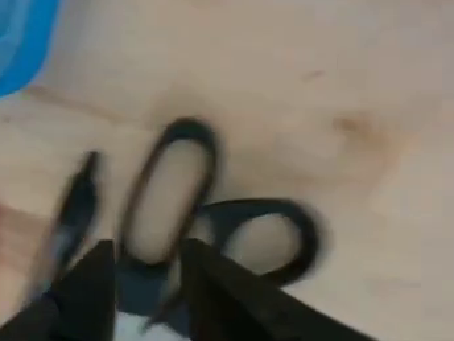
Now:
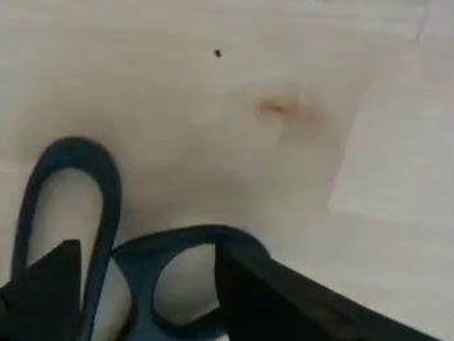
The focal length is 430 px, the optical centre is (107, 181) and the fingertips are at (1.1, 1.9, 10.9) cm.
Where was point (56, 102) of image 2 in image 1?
[186, 89]
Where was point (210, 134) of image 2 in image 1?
[293, 134]
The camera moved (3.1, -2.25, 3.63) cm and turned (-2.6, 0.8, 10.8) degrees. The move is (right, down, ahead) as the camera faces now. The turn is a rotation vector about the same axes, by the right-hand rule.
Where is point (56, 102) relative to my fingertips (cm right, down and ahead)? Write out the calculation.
Same point in image 1: (186, 89)
Lens distortion: small
With the camera's turn undone = (186, 89) rotated by (2.6, -0.8, -10.8) degrees = (160, 56)
Parallax in x = 160 − 56 = 104 px
Pixels from centre = 160 − 107 = 53 px
Depth = (focal length × move right − pixels from centre × move ahead) / parallax = (430 × 3.1 − 53 × 3.63) / 104 = (1333 − 192.39) / 104 = 1140.61 / 104 = 11.0 cm
Right of the camera = (x − centre x) × depth / focal length = (56 − 107) × 11.0 / 430 = -1.3 cm
Down from the camera = (y − centre y) × depth / focal length = (102 − 181) × 11.0 / 430 = -2.0 cm
Offset = (right, down, depth) − fingertips = (-1.3, -2.0, 11.0) − (1.1, 1.9, 10.9) = (-2.4, -3.9, 0.1) cm
Would the fingertips close on that exact spot? no
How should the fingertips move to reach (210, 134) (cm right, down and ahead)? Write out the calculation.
Same point in image 1: (293, 134)
Lens distortion: small
With the camera's turn undone = (293, 134) rotated by (2.6, -0.8, -10.8) degrees = (273, 81)
Parallax in x = 273 − 210 = 63 px
Pixels from centre = 273 − 107 = 166 px
Depth = (focal length × move right − pixels from centre × move ahead) / parallax = (430 × 3.1 − 166 × 3.63) / 63 = (1333 − 602.58) / 63 = 730.42 / 63 = 11.6 cm
Right of the camera = (x − centre x) × depth / focal length = (210 − 107) × 11.6 / 430 = 2.8 cm
Down from the camera = (y − centre y) × depth / focal length = (134 − 181) × 11.6 / 430 = -1.3 cm
Offset = (right, down, depth) − fingertips = (2.8, -1.3, 11.6) − (1.1, 1.9, 10.9) = (1.7, -3.2, 0.7) cm
Would the fingertips close on that exact spot? no
